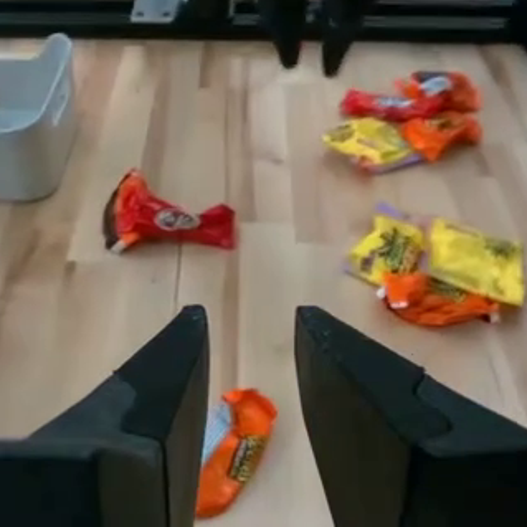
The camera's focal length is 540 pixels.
If you average the pixel positions of the yellow packet at <473, 260> and the red packet at <142, 218>, is the result to the left or right of the red packet at <142, 218>? right
Suppose the arm on whichever side of the frame is closer handles the red packet at <142, 218>. Is that the right-side arm? no
